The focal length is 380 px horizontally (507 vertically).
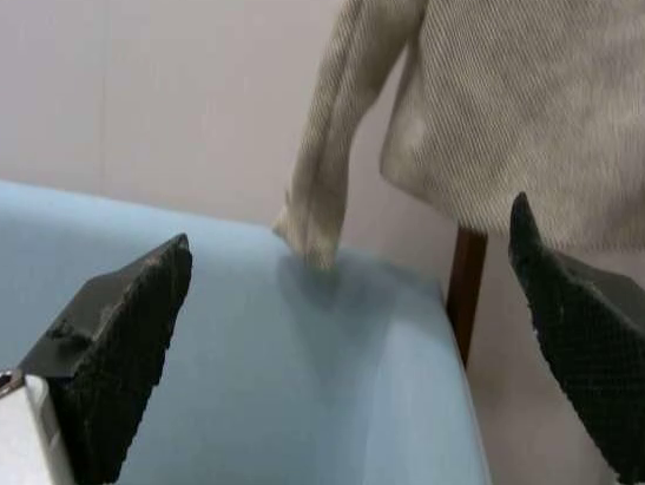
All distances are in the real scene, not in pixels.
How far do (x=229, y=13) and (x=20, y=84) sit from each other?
42.5cm

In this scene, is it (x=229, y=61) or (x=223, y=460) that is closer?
(x=223, y=460)

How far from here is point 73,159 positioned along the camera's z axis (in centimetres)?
74.6

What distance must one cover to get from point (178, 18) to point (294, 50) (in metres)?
0.22

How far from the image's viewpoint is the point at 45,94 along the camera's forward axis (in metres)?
0.73

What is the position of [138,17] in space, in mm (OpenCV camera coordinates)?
(-346, -318, 709)

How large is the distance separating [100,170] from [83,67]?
148mm

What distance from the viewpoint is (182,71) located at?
0.72 metres

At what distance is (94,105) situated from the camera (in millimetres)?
733

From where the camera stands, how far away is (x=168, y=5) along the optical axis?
70.5cm

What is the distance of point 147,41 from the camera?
71.5 cm

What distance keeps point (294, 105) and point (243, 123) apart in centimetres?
10.1

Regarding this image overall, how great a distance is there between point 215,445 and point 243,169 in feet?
1.59

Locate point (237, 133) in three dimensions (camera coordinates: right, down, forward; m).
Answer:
(-0.164, -0.157, 0.736)

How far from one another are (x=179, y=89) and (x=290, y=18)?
0.23 metres

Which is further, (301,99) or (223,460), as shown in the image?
(301,99)

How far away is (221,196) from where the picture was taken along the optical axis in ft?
2.47

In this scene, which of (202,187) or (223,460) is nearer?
(223,460)

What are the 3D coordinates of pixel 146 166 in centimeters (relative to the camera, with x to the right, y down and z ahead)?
(-34.8, -11.2, 74.7)

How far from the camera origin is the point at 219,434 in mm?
330

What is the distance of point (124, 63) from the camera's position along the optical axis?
2.365 feet
